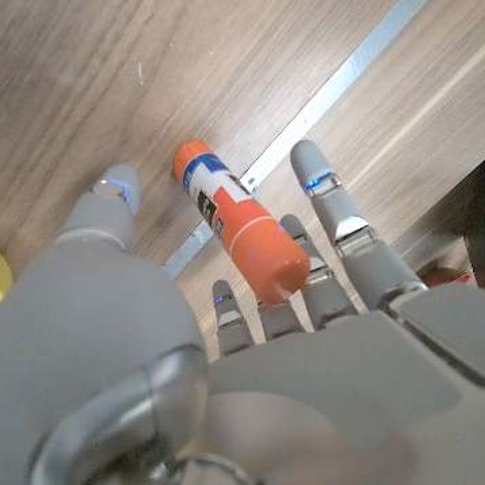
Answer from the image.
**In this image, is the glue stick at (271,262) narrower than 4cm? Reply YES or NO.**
YES

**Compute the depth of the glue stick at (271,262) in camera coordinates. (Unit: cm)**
Approximately 11.4cm

